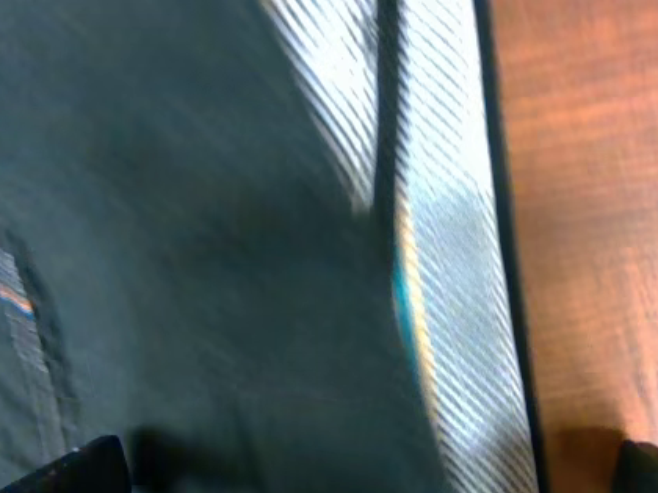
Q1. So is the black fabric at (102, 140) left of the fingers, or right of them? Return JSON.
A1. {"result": "left"}

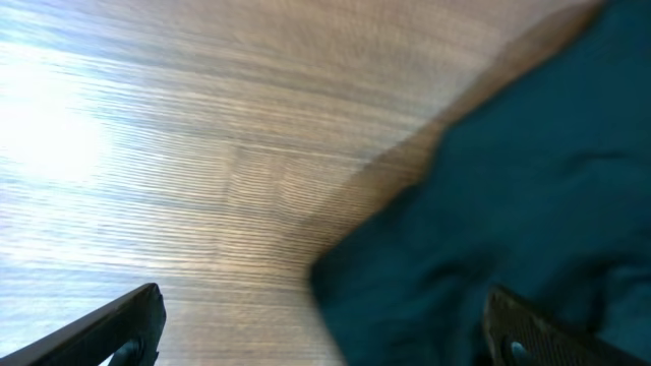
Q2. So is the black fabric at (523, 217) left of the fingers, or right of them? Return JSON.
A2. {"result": "right"}

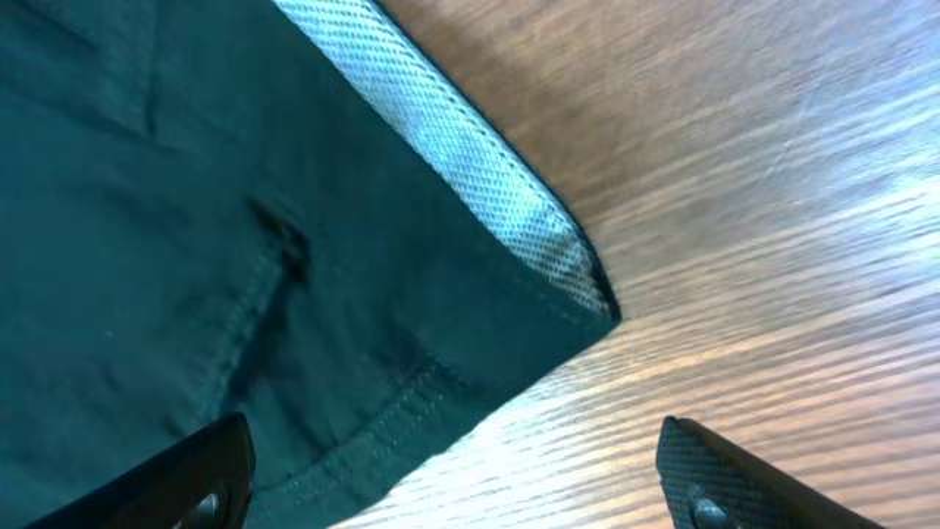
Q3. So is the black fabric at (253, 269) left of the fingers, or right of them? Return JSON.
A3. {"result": "left"}

